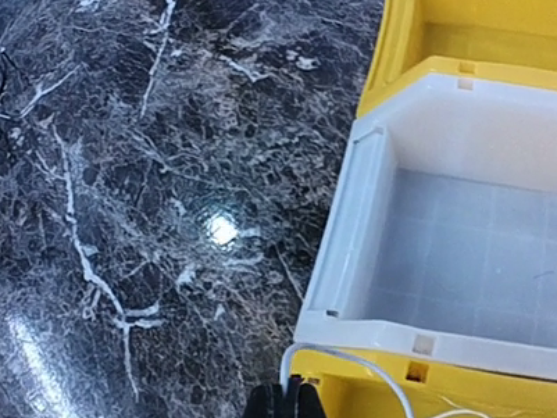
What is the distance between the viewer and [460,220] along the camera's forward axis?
0.243m

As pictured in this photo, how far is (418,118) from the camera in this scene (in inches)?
8.41

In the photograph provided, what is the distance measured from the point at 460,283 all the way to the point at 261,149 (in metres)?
0.145

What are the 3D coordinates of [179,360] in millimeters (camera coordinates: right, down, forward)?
(-54, 84, 252)

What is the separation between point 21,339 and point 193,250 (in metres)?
0.138

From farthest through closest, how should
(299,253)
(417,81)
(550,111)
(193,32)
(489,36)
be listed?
(193,32) > (489,36) > (299,253) > (417,81) > (550,111)

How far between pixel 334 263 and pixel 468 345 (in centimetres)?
7.8

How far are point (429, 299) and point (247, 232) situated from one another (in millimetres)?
109

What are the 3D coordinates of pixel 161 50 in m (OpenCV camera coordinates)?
(-0.095, -0.127, 0.363)

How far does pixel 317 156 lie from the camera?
0.939ft

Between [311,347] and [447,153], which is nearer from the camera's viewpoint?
[311,347]

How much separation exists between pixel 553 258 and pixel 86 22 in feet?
1.422

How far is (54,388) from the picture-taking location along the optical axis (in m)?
0.261

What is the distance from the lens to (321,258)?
22.1cm

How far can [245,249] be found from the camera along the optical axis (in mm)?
272

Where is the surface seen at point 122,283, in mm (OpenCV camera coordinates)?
(-95, 47, 281)

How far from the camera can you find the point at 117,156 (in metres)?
0.326

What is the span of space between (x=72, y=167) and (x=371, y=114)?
0.224 meters

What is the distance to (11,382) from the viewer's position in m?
0.269

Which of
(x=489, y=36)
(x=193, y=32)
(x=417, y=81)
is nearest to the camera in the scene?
(x=417, y=81)

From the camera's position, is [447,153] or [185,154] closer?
[447,153]

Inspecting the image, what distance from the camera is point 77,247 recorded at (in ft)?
0.985

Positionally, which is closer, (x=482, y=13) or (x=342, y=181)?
(x=342, y=181)
